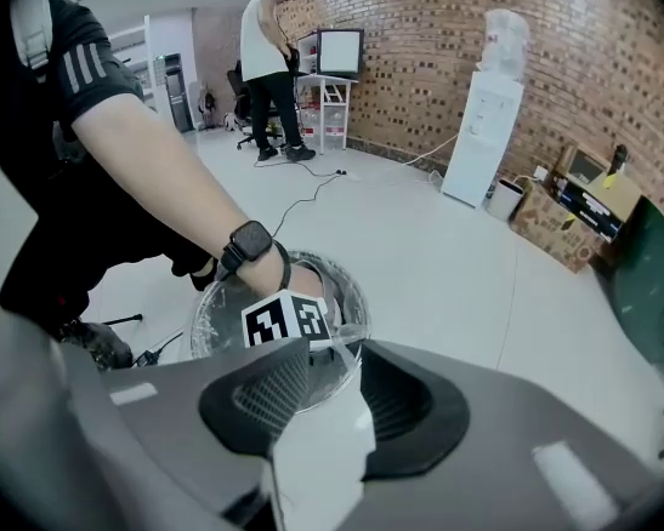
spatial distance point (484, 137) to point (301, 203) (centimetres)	117.8
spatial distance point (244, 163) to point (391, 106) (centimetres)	153.3
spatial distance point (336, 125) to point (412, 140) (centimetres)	81.7
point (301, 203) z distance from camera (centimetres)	100.1
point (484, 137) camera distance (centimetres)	73.1
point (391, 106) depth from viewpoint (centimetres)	132.3
